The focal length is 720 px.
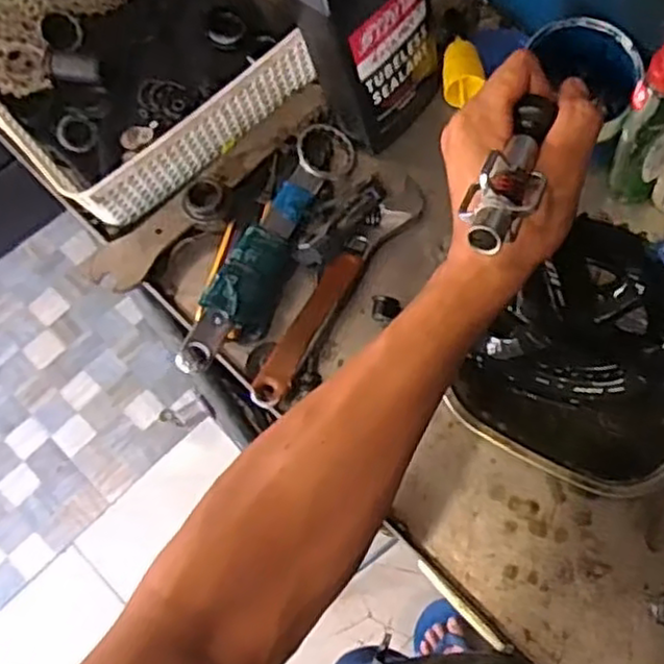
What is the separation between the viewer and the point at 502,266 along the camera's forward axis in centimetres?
38.1

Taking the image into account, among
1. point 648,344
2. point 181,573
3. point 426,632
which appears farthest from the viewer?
point 426,632

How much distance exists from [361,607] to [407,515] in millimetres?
873

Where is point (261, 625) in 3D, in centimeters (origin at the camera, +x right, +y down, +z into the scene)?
(-3.1, 13.9, 35.2)

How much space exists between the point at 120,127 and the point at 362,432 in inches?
18.87

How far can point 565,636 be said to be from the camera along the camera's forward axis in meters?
0.520

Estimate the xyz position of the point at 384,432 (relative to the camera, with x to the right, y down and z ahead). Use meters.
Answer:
(0.029, 0.052, 0.376)

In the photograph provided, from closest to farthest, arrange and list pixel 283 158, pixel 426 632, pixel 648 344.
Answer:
pixel 648 344 < pixel 283 158 < pixel 426 632

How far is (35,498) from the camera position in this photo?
5.167 ft

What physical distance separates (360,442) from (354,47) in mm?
328

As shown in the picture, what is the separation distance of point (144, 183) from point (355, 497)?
40.6 centimetres

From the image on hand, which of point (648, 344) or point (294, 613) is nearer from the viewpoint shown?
point (294, 613)

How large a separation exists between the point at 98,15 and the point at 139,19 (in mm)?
38

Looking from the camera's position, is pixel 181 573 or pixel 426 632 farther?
pixel 426 632

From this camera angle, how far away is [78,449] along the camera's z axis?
1.585 metres

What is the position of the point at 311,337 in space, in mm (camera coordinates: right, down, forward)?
(-13, 5, 628)

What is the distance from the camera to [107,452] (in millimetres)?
1578

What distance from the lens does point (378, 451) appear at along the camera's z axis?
37.5 centimetres

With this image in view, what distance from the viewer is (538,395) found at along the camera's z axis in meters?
0.565

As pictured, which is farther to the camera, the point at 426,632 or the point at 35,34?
the point at 426,632

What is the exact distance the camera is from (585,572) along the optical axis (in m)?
0.533

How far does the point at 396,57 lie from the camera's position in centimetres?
60.8

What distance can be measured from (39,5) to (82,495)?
1.043 meters
